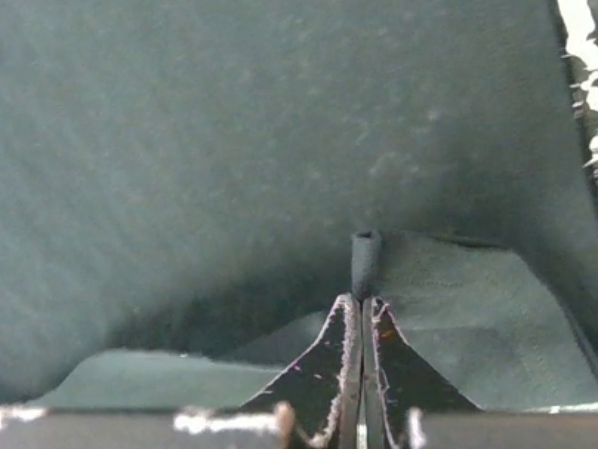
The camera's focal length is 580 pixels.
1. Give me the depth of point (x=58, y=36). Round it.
0.29 m.
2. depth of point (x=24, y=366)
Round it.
0.46 m.
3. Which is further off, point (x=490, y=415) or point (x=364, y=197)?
Point (x=364, y=197).
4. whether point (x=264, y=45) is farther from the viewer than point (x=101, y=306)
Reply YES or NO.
NO.
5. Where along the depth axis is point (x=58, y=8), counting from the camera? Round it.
0.29 m.
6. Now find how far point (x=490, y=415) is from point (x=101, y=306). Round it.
0.36 m.
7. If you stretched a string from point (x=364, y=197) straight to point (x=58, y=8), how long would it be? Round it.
0.18 m.
